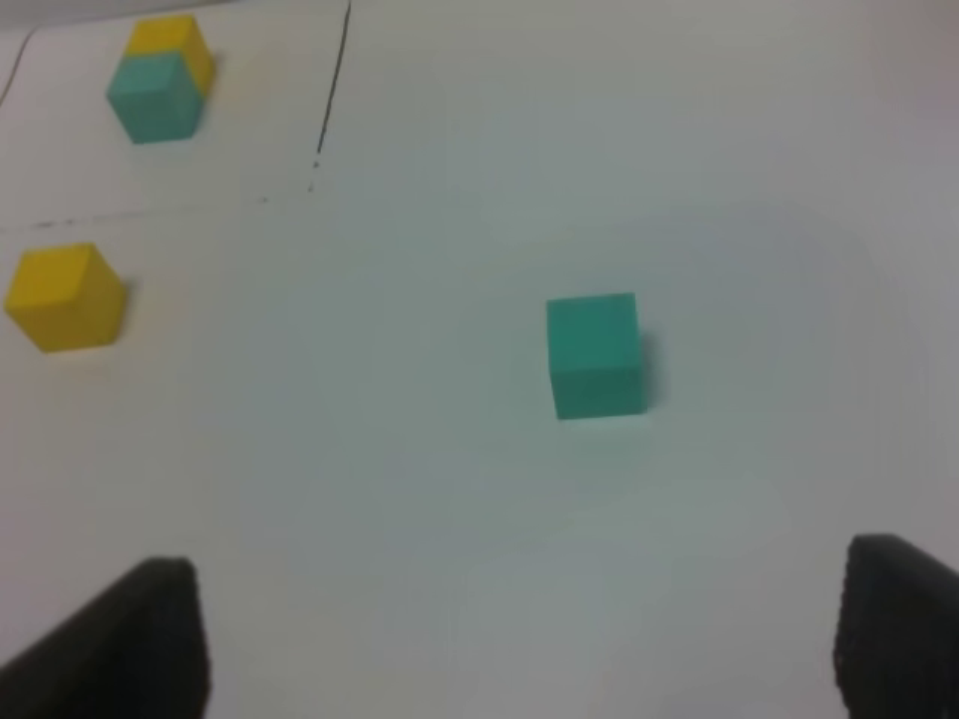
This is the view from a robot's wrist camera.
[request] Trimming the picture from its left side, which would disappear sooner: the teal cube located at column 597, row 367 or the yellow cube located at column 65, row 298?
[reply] The yellow cube.
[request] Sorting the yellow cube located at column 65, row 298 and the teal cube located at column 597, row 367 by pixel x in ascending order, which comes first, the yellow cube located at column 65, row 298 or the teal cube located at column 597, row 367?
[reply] The yellow cube.
